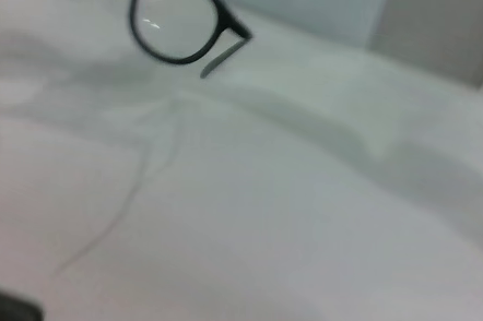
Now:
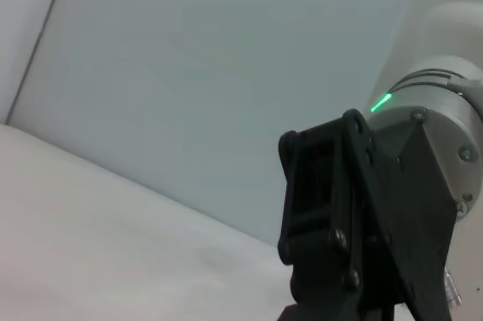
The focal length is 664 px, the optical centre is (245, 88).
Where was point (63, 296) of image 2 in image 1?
[153, 82]
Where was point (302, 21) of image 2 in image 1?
out of view
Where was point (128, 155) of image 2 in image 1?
out of view
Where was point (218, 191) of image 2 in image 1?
out of view
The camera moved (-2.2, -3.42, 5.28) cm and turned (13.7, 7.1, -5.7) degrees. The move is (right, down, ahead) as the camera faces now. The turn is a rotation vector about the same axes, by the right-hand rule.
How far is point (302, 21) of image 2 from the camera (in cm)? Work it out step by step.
Same point in image 1: out of view, so can't triangulate
Depth by eye ≈ 76.2 cm
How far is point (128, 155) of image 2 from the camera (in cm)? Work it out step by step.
Same point in image 1: out of view, so can't triangulate
Depth by eye ≈ 80.3 cm
